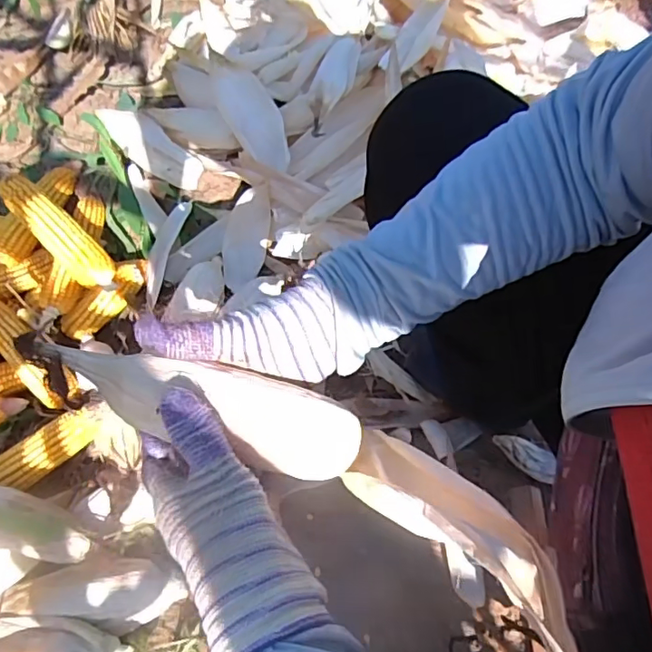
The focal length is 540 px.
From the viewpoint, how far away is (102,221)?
744 millimetres

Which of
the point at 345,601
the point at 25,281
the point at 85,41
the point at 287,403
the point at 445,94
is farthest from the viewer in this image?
the point at 85,41

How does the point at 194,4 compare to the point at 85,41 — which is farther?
the point at 194,4

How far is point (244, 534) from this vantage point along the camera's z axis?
254 mm

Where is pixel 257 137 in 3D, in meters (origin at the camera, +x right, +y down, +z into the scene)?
(-0.097, -0.262, 0.735)

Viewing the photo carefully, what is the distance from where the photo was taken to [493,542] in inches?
10.04

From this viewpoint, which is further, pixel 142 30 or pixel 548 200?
pixel 142 30

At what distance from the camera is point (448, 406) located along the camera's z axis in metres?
0.711

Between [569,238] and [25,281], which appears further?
[25,281]

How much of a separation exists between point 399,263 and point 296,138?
1.540ft

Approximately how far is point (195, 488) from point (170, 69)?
695 mm

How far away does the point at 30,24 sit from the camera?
103.9 centimetres

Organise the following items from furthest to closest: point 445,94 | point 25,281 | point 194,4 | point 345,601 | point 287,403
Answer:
point 194,4
point 25,281
point 345,601
point 445,94
point 287,403

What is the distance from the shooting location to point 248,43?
2.834ft

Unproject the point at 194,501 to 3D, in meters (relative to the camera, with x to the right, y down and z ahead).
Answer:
(-0.066, 0.088, 0.267)

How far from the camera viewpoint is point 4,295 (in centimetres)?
70.0

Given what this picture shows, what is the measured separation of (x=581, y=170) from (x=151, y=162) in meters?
0.613

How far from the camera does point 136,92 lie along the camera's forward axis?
89.0 centimetres

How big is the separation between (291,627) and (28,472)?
0.498 metres

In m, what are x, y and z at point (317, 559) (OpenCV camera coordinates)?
(-0.011, 0.273, 0.635)

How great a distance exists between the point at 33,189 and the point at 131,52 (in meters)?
0.416

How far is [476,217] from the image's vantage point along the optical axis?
0.326 m

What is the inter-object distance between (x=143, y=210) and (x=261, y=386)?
21.28 inches
